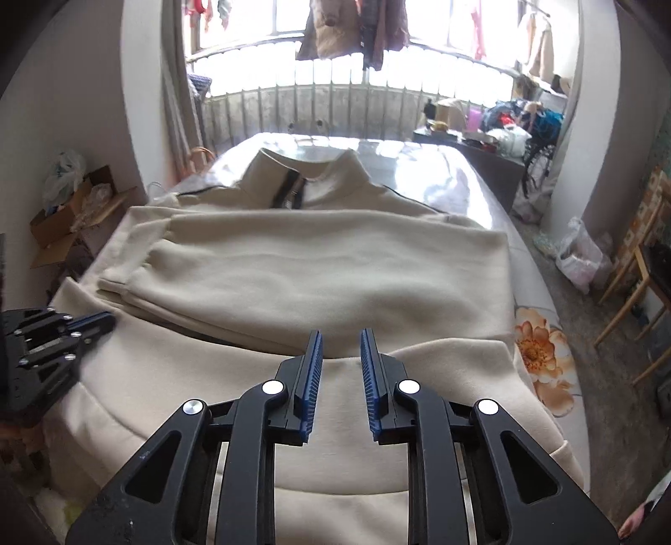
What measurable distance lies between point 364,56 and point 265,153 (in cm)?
135.1

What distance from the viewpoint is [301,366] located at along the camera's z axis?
0.093 m

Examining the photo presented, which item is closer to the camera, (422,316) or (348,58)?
(422,316)

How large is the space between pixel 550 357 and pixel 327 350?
0.617 ft

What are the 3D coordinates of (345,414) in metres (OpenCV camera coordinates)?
(0.002, 0.081, 0.135)

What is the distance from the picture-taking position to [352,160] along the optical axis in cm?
33.0

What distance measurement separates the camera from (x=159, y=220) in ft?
0.850

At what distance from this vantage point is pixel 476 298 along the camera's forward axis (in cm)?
18.7

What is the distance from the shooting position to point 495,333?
0.527 ft

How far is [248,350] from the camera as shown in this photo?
0.525 feet

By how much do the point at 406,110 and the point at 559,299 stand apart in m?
1.802

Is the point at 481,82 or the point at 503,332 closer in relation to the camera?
the point at 503,332

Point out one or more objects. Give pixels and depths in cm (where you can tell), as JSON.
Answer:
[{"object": "plastic bag", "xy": [582, 255]}, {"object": "orange flower", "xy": [537, 352], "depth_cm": 16.4}]

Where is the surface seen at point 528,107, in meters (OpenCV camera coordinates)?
(1.138, -1.027, 1.014)

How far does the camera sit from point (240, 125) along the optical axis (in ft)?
6.058

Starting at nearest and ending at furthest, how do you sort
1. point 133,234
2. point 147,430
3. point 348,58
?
point 147,430 < point 133,234 < point 348,58

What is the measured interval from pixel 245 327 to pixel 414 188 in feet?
1.067

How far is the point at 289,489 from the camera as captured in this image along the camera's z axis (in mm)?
108
